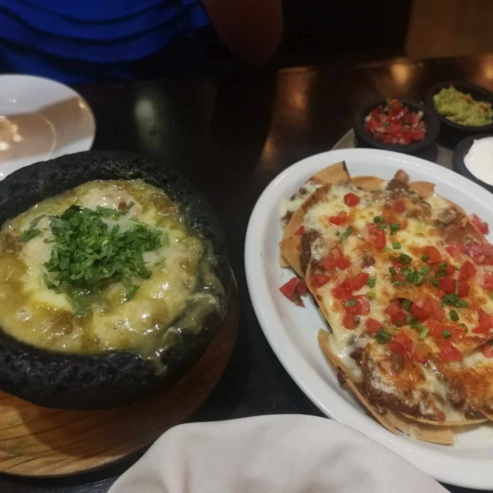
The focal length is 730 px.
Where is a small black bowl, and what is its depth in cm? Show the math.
Pixel: (399, 147)
Edge pixels: (354, 128), (439, 128)
Apparent span = 439 - 354 = 85 px
Real span ≈ 8.6 cm
Distance from the camera = focal length * real span / apparent span = 730 * 8.6 / 85 = 73.9 cm
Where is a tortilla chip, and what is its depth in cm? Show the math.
Pixel: (351, 384)
Edge pixels: (318, 335), (393, 433)
Apparent span = sqrt((393 - 318)^2 + (433 - 335)^2) = 123 px
Real span ≈ 9.1 cm
Distance from the camera = focal length * real span / apparent span = 730 * 9.1 / 123 = 54.0 cm
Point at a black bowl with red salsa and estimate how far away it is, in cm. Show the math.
Pixel: (397, 126)
Edge pixels: (354, 123), (439, 128)
Apparent span = sqrt((439 - 354)^2 + (128 - 123)^2) = 85 px
Real span ≈ 8.7 cm
Distance from the camera = focal length * real span / apparent span = 730 * 8.7 / 85 = 74.7 cm
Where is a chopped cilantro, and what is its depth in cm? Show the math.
Pixel: (97, 254)
Edge pixels: (45, 273), (161, 232)
Apparent span = sqrt((161 - 45)^2 + (273 - 232)^2) = 123 px
Real span ≈ 8.6 cm
Distance from the camera = focal length * real span / apparent span = 730 * 8.6 / 123 = 51.0 cm
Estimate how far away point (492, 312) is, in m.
0.580
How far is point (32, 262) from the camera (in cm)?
51.6
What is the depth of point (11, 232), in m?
0.526
